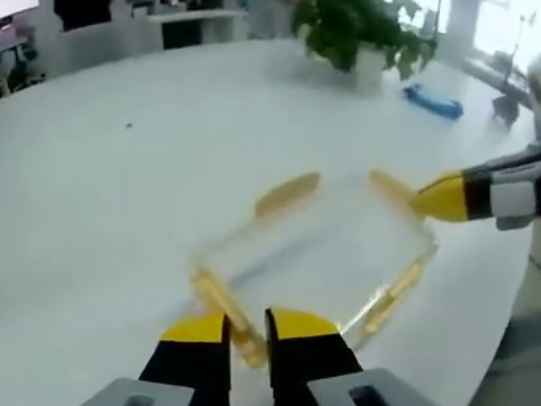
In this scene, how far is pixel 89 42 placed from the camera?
0.715 metres

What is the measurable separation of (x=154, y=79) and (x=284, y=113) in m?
0.408

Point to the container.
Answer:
(323, 248)

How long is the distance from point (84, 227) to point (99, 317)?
0.409ft

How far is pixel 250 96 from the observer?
1.949ft

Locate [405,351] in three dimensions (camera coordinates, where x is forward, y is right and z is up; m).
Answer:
(0.201, 0.121, -0.132)

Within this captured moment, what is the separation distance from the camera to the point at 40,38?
2165mm

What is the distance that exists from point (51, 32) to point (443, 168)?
4033 mm

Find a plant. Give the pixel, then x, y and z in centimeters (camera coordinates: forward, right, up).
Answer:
(359, 25), at (52.7, 21.6, 40.2)

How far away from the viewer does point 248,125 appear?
19.20 inches

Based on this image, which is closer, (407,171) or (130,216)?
(130,216)

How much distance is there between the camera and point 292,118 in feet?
1.708

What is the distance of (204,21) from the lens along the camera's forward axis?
8.590 feet

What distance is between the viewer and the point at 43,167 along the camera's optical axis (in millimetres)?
356

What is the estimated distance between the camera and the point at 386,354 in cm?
20.1

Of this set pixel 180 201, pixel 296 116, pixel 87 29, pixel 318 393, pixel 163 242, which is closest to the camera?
pixel 318 393

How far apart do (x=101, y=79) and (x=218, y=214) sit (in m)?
0.712

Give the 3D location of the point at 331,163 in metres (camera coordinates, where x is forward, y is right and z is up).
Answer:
(0.411, 0.092, 0.058)

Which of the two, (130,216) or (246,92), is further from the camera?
(246,92)
